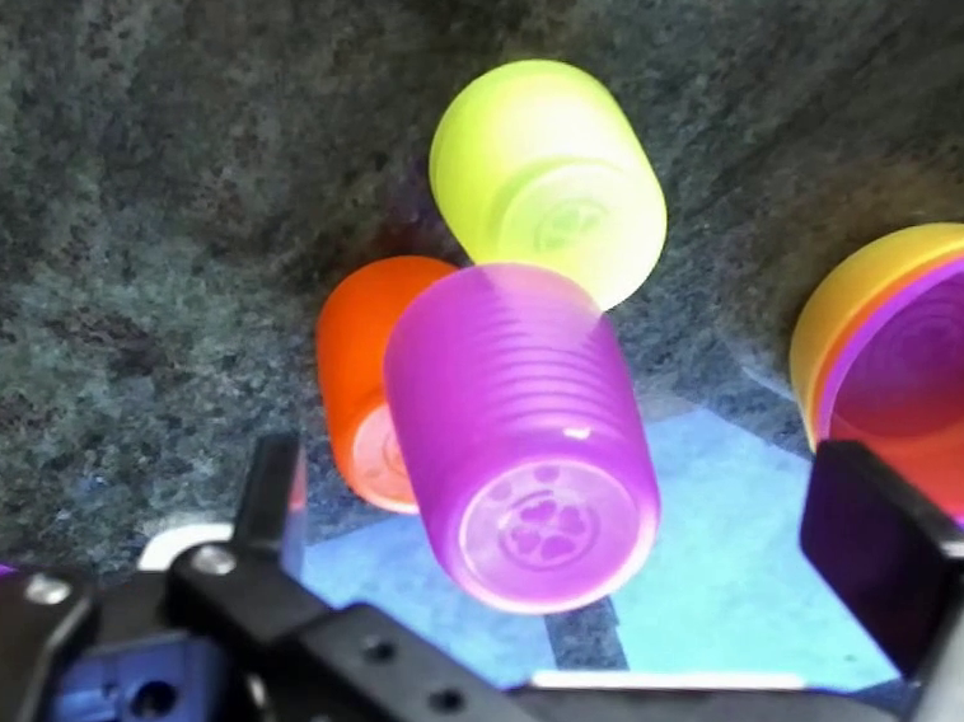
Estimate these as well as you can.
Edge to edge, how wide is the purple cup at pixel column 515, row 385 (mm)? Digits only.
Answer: 61
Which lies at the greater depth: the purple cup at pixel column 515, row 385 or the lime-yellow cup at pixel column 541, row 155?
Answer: lime-yellow cup
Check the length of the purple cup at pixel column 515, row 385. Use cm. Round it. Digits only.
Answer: 10
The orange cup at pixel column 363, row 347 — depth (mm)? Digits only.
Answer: 328
